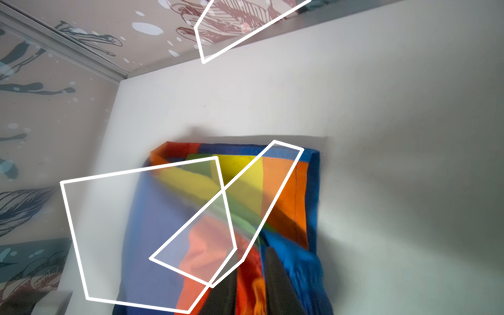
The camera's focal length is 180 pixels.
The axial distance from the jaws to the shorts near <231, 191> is 0.09 m.
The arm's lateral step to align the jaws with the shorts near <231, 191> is 0.02 m to the left.
